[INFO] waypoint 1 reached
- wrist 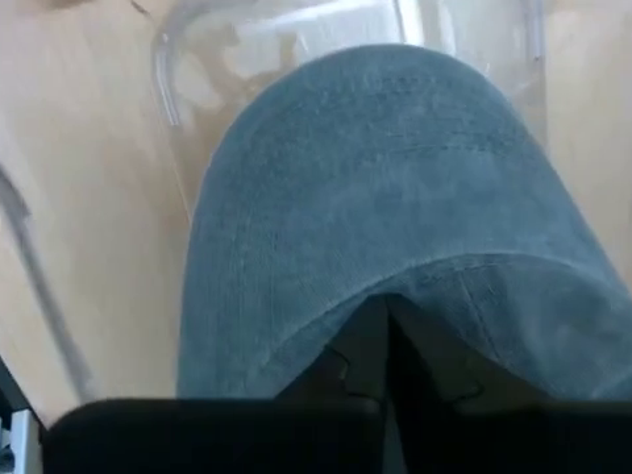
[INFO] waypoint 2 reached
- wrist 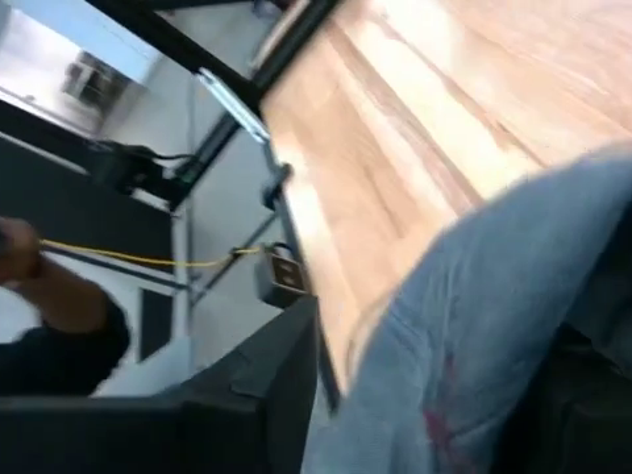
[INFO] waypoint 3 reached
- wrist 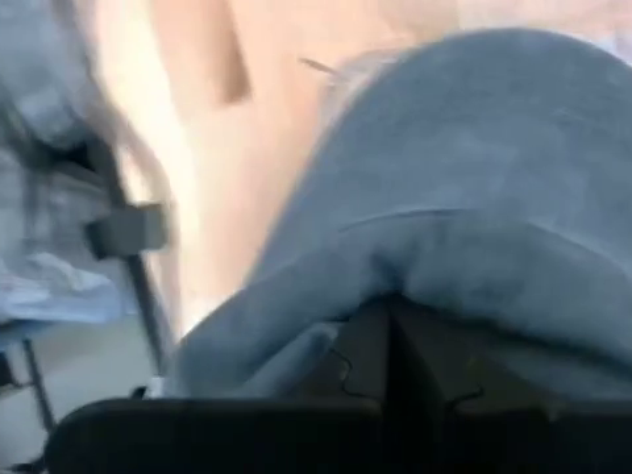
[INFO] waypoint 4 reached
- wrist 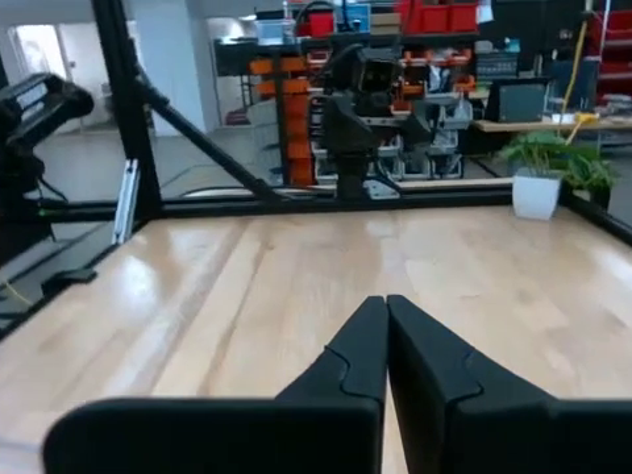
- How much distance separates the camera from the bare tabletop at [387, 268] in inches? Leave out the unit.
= 21.0
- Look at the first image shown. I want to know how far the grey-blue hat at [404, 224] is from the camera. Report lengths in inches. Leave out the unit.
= 4.6
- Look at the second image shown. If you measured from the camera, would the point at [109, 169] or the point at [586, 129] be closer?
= point at [586, 129]
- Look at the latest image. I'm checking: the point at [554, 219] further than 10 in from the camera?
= Yes.
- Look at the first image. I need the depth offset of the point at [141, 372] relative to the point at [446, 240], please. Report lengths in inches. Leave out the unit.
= 3.3
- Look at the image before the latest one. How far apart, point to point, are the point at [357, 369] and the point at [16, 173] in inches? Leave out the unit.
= 26.5
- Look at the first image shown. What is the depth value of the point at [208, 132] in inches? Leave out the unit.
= 6.5
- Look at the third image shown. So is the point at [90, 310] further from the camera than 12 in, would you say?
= Yes.
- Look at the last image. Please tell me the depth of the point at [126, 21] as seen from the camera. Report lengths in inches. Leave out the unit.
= 26.3
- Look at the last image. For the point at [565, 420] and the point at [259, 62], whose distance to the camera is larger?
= point at [259, 62]
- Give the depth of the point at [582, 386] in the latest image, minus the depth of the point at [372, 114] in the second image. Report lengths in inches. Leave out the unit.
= -6.1
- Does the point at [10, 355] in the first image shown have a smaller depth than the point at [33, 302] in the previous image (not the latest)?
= Yes.
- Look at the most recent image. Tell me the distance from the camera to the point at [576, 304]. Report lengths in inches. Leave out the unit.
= 16.6
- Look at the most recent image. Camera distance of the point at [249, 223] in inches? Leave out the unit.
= 28.4
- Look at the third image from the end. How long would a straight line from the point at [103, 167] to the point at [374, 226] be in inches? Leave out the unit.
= 21.6
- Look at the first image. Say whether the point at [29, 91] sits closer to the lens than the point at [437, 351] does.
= No.
